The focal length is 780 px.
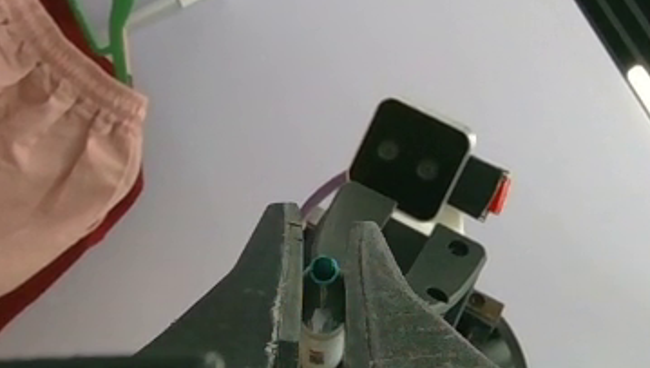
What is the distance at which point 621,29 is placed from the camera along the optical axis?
2.815 m

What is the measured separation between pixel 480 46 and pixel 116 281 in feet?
1.640

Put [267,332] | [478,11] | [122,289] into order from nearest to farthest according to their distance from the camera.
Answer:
1. [267,332]
2. [122,289]
3. [478,11]

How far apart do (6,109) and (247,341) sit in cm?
68.7

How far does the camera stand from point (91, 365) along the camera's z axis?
0.034 metres

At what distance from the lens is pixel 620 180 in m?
0.914

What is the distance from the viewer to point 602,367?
0.883 m

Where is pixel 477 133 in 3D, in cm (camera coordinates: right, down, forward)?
(17.8, -6.0, 91.2)

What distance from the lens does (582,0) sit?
9.667 ft

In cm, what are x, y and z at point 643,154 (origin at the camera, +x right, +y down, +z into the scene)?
(37.7, -3.5, 92.1)

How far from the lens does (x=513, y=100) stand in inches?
36.23

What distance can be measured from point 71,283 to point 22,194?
18.2 cm

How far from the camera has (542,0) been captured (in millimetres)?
941

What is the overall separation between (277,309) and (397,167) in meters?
0.225

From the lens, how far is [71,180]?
71.9cm

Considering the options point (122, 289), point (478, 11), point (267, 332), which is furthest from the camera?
point (478, 11)

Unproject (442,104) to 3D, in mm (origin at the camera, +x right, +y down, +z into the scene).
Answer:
(138, -94, 915)

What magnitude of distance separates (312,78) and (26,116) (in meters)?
0.334

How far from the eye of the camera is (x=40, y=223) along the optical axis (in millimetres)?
714

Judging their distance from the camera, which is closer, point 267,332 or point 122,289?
point 267,332

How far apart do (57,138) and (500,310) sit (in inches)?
20.98
